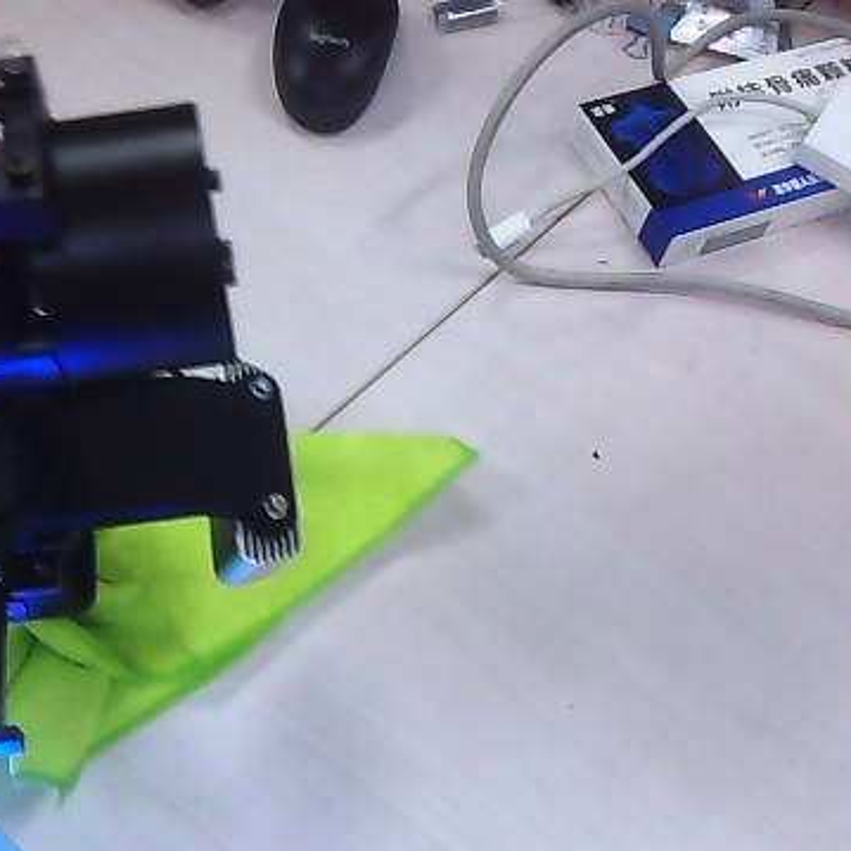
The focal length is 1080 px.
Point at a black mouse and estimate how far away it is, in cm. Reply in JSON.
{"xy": [333, 48], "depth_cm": 54.8}
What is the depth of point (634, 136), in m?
0.548
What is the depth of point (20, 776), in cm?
39.2
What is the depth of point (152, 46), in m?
0.588
